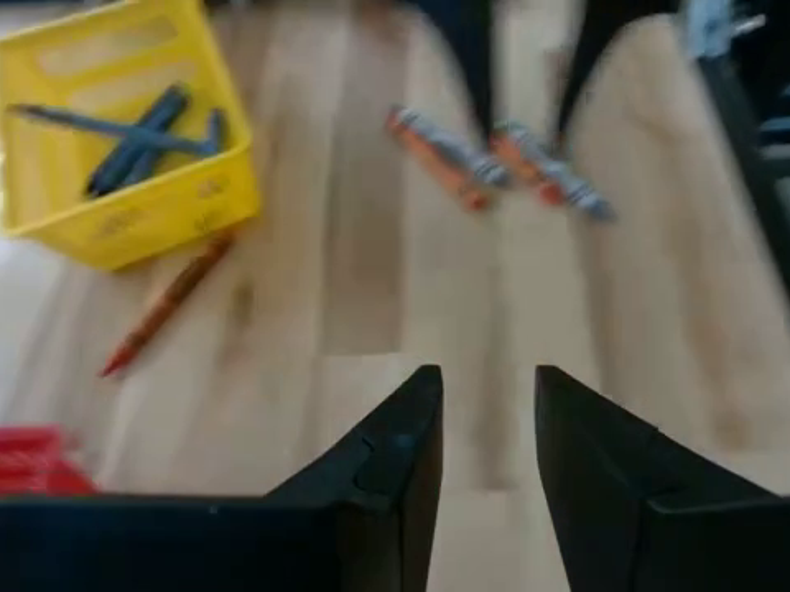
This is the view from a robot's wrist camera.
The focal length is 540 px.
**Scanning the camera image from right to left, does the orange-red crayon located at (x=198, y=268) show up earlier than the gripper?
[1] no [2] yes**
1

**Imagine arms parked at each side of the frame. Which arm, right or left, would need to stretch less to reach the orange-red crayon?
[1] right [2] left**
2

